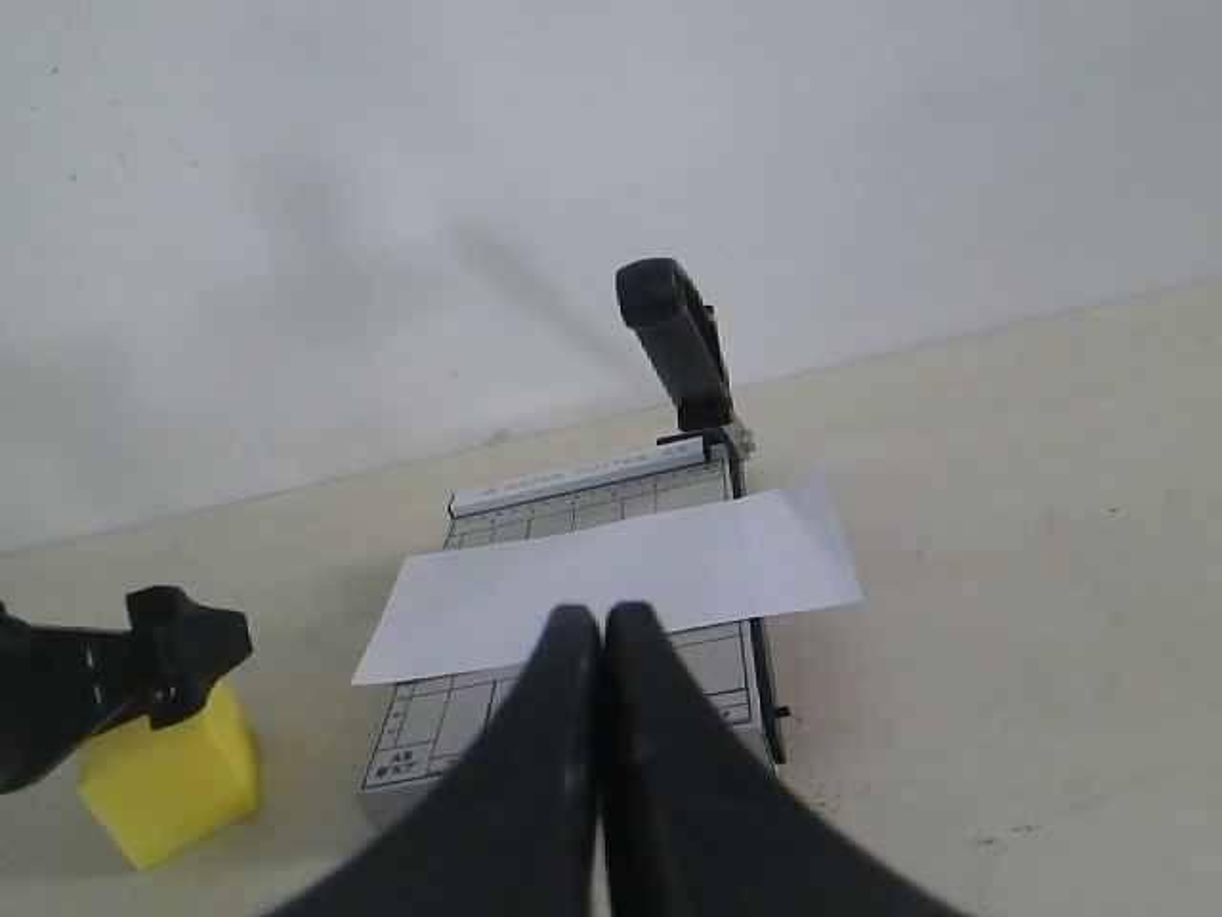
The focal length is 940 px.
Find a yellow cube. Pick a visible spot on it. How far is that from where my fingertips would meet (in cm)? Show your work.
Where the fingertips would meet: at (604, 668), depth: about 12.0 cm
Yellow cube: at (163, 788), depth: about 42.7 cm
Ahead = object depth - fingertip depth = 42.7 - 12.0 = 30.7 cm
Right of the fingertips: about -20.0 cm
Down from the fingertips: about 13.4 cm
Total distance = sqrt(ahead^2 + right^2 + down^2) = sqrt(30.7^2 + (-20.0)^2 + 13.4^2) = 39.0 cm
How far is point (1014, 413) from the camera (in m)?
0.561
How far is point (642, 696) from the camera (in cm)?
9.2
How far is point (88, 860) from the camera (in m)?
0.476
